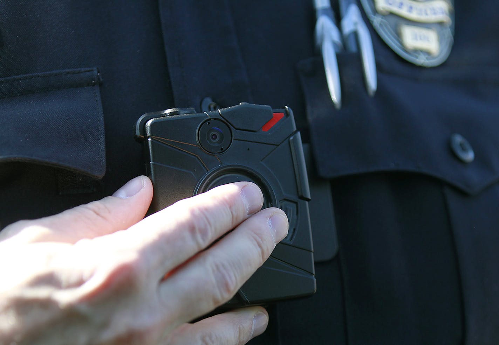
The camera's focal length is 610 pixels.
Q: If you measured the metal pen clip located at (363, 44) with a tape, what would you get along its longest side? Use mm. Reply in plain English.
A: In real life, the metal pen clip located at (363, 44) is about 46 mm long.
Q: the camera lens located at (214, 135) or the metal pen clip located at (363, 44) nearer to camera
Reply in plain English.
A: Comparing the camera lens located at (214, 135) with the metal pen clip located at (363, 44), the nearer to the camera is the camera lens.
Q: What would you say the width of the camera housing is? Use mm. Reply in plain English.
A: The physical width of the camera housing comes out to 69 mm.
